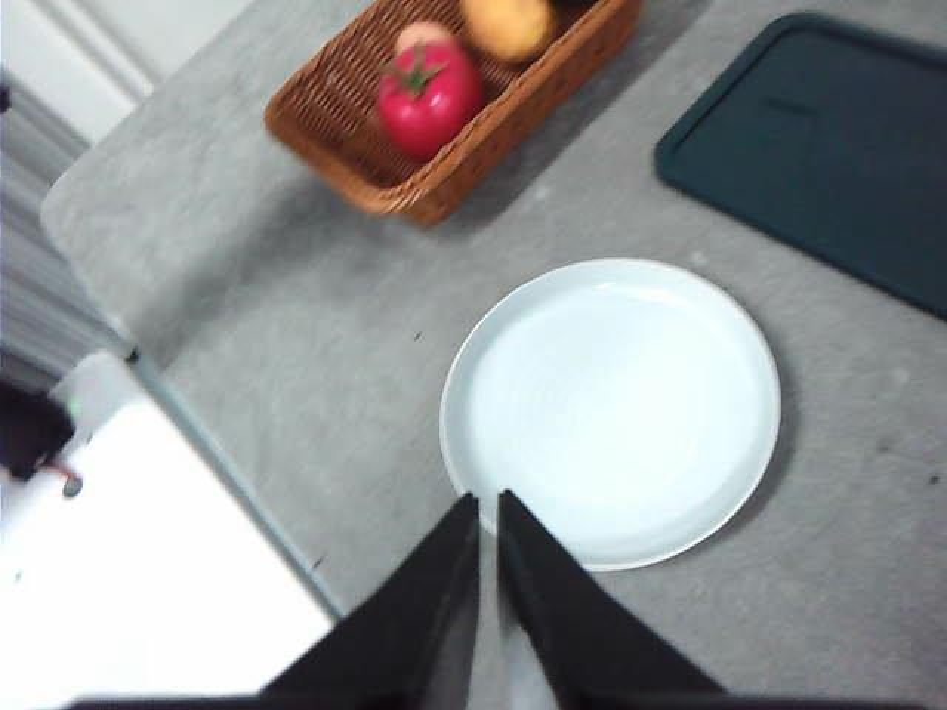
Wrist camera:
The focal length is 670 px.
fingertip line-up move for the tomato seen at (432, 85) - 37 mm to the left; 78 mm up
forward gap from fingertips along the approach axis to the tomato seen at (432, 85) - 406 mm
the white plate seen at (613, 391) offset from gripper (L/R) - 74 mm to the right
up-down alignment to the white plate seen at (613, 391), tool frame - 88 mm down
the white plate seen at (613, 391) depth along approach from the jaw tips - 247 mm
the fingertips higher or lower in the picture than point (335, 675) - higher
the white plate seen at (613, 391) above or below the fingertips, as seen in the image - above
